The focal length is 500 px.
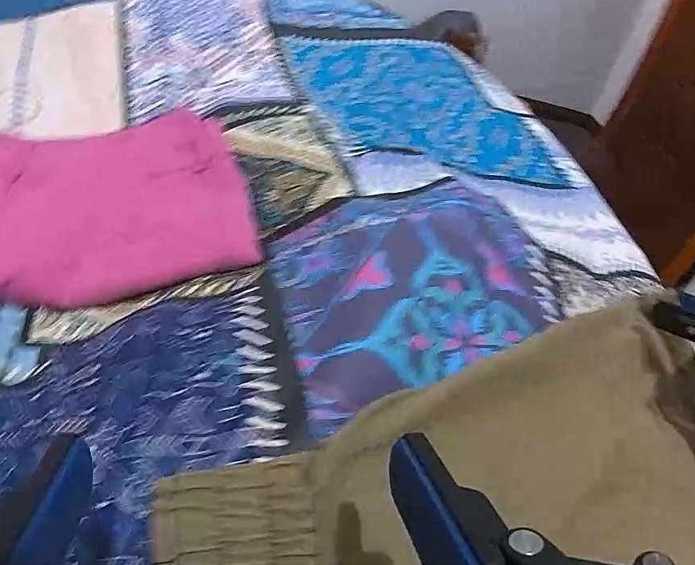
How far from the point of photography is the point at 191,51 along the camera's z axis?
0.448 meters

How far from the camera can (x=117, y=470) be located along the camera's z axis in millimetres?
178

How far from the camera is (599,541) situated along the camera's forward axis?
0.557 ft

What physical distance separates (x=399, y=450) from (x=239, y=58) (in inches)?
18.80

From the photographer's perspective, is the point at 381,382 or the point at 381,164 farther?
the point at 381,164

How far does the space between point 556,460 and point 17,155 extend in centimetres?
42.0

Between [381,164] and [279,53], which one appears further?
[279,53]

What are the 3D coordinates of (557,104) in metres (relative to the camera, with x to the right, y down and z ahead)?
(1.017, -0.821, 2.091)

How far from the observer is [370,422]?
179mm

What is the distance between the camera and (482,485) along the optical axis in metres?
0.175

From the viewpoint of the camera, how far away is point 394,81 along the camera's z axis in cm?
50.8

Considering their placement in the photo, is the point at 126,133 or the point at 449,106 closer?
the point at 126,133

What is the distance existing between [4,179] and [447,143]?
38.2 centimetres

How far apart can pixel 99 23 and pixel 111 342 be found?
1.229ft

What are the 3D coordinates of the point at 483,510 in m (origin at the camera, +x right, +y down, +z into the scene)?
(0.028, 0.042, 0.086)

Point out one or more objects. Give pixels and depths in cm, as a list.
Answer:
- bed (441, 147): 43.8 cm
- folded pink garment (69, 212): 31.3 cm
- olive pants (522, 480): 18.3 cm

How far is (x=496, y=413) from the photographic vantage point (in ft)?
0.644

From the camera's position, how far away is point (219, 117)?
1.331ft
